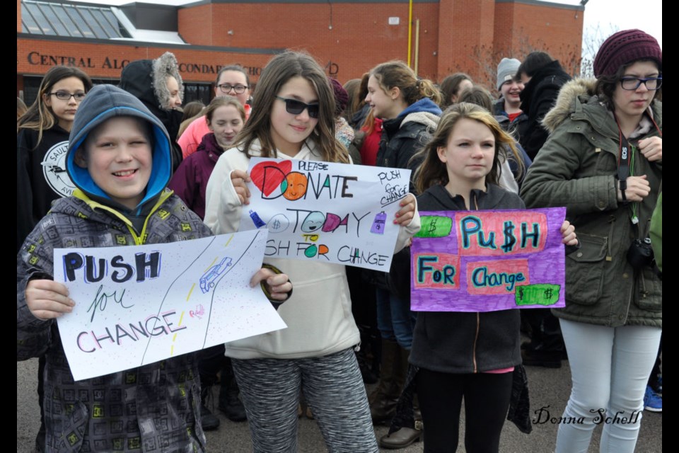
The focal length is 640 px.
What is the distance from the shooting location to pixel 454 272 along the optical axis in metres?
2.96

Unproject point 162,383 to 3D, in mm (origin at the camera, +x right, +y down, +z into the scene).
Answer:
(-612, 541, 2199)

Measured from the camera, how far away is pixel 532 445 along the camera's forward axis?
4129 mm

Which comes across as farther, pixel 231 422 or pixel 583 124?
pixel 231 422

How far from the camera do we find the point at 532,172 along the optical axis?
340 cm

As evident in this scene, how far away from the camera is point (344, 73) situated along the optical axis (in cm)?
3725

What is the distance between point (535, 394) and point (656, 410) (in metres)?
0.84

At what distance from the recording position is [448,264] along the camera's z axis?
2.96 metres

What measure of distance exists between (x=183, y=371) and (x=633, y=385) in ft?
7.13

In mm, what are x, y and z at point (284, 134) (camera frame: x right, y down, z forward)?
(-233, -393, 2707)

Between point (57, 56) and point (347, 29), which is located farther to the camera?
point (347, 29)

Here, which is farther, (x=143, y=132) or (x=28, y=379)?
(x=28, y=379)

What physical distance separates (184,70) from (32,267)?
106 feet

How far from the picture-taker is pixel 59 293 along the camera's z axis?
6.51ft

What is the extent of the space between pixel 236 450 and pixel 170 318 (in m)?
2.21

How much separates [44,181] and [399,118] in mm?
2383

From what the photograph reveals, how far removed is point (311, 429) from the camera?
4.39 meters

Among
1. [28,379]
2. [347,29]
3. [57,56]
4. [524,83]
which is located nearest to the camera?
[28,379]

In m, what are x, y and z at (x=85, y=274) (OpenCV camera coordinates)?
(-0.81, 0.15, 2.04)

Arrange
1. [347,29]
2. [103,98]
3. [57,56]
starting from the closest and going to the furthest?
[103,98], [57,56], [347,29]

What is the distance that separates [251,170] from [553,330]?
13.0 ft

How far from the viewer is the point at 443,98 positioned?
6238 mm

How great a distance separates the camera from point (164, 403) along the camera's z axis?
7.13ft
